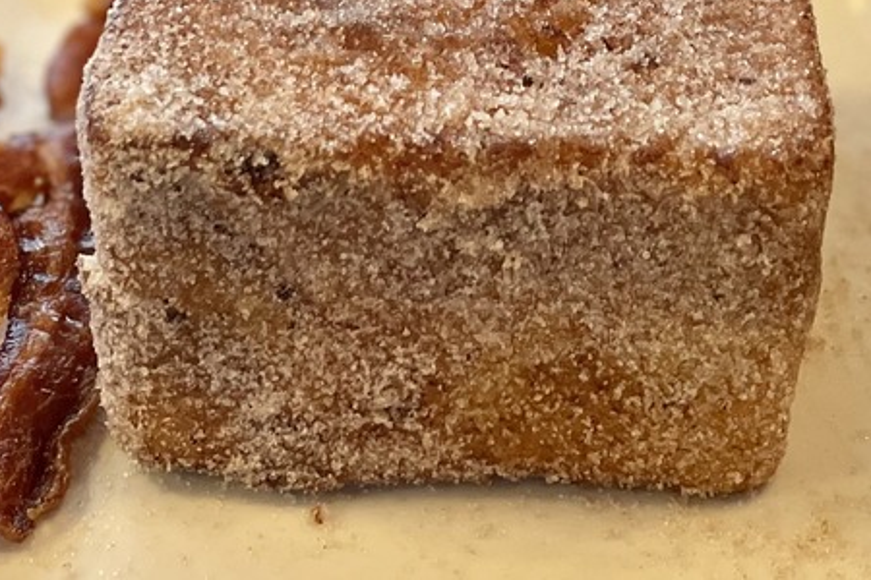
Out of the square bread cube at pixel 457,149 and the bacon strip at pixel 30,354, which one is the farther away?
the bacon strip
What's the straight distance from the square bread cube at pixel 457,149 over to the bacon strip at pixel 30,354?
approximately 7.7 cm
